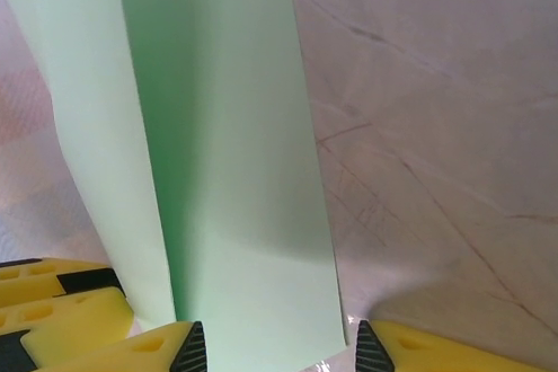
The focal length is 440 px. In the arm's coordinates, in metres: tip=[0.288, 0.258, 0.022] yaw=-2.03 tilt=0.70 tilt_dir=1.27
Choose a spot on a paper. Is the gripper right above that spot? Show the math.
Paper: at (206, 6)
Where the gripper would land: (315, 306)
Offset right in the image ≈ -0.026 m
Offset up in the image ≈ 0.063 m
Image right, in the arm's axes = (cos(yaw), sin(yaw)) = (cos(-2.03), sin(-2.03)) = (-0.443, -0.896)
Image up, in the arm's axes = (-sin(yaw), cos(yaw)) = (0.896, -0.443)
Move = offset right × image right + offset up × image up = -0.026 × (-0.443, -0.896) + 0.063 × (0.896, -0.443) = (0.068, -0.005) m
New position = tip + move = (0.288, 0.258) + (0.068, -0.005) = (0.356, 0.253) m
Length of the move = √(0.068² + (-0.005)²) = 0.068 m
Lined up (within 0.02 m)? 0.068 ≥ 0.02, so no
